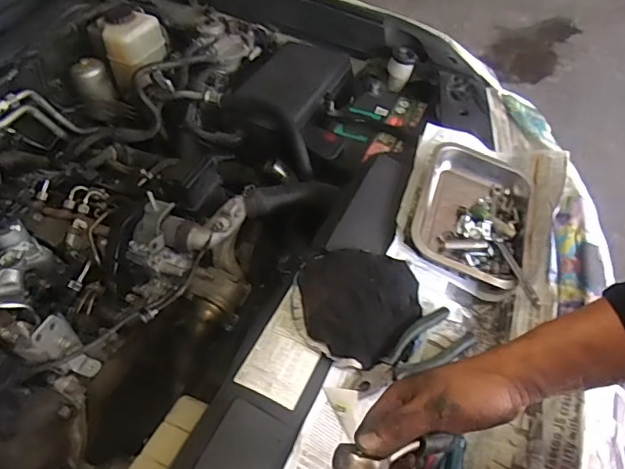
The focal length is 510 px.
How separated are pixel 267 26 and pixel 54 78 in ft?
1.710

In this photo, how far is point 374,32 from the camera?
119.9 cm

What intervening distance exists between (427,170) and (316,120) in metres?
0.311

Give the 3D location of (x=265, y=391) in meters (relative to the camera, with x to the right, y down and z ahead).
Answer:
(-0.056, 0.189, 0.616)

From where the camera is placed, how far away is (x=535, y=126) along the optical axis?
1.033m

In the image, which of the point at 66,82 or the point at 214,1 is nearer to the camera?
the point at 66,82

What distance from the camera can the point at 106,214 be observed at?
94.6 cm

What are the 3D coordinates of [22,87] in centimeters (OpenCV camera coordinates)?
(-62.1, -31.5, 110.0)

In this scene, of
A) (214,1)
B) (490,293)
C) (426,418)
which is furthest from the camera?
(214,1)

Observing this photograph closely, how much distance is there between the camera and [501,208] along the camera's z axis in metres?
0.889

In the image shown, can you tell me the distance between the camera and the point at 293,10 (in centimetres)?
126.3

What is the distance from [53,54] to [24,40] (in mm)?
64

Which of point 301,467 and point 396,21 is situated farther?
point 396,21

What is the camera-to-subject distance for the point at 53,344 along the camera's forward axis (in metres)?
0.675

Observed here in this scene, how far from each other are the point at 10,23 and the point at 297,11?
2.065 feet

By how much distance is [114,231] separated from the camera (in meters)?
0.899

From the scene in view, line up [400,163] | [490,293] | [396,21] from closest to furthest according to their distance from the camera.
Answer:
[490,293], [400,163], [396,21]

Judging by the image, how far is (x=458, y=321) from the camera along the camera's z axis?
0.746m

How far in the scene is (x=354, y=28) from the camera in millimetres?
1226

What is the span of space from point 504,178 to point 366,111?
363 mm

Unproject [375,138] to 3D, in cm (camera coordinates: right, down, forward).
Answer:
(13.2, -20.1, 107.9)

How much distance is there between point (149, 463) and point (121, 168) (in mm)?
696
